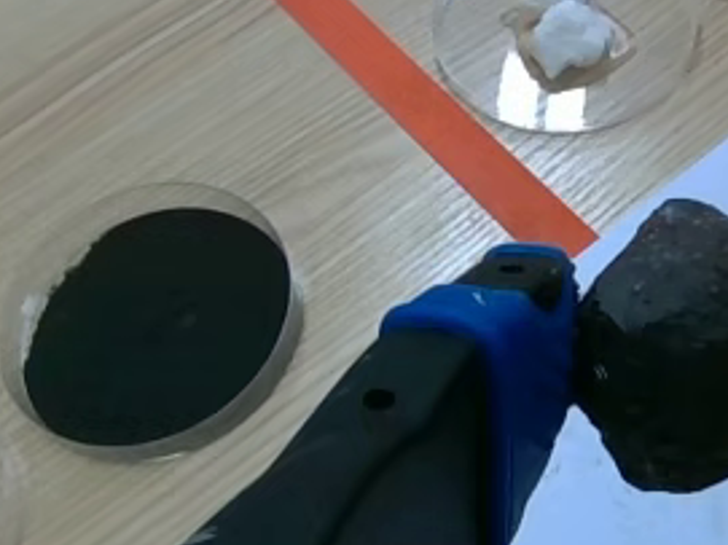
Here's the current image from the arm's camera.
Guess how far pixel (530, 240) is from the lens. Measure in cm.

32.7 centimetres.

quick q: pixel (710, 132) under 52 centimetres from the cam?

Yes.

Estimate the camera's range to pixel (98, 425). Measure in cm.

32.1 centimetres.

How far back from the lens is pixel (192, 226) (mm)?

350 millimetres.

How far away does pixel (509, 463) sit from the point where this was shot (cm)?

11.9 centimetres.

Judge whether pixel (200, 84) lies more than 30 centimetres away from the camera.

Yes.

